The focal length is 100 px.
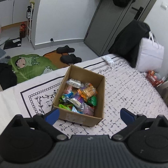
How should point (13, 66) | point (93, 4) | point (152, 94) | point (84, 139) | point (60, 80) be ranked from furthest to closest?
1. point (93, 4)
2. point (13, 66)
3. point (152, 94)
4. point (60, 80)
5. point (84, 139)

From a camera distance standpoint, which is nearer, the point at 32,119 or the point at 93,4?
the point at 32,119

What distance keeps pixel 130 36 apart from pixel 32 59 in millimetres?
1126

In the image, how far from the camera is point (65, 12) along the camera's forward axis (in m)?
1.058

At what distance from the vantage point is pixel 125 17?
100.1 cm

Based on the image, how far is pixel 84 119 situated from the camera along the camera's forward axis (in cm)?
28.9

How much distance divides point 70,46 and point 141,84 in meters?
1.263

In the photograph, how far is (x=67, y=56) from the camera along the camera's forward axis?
1.219 metres

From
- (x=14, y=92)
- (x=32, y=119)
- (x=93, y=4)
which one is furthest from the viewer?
(x=93, y=4)

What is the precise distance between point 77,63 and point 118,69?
294 millimetres

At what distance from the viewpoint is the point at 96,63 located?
2.003ft

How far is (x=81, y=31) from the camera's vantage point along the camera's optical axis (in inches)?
60.08

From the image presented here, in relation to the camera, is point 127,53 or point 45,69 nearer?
point 127,53

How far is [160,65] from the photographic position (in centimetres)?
74.4

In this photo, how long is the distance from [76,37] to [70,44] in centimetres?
18.0

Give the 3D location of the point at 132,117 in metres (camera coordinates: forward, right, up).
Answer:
(0.095, 0.055, -0.038)

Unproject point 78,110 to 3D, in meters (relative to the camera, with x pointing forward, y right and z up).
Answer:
(0.344, -0.023, -0.098)

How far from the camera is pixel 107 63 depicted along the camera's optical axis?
0.628 meters

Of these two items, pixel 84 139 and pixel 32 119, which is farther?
pixel 32 119

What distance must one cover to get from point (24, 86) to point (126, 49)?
72.4cm

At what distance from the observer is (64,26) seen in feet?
4.136

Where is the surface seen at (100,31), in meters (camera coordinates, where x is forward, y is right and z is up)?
(1.395, 0.263, 0.872)

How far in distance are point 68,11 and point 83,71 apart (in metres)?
1.190
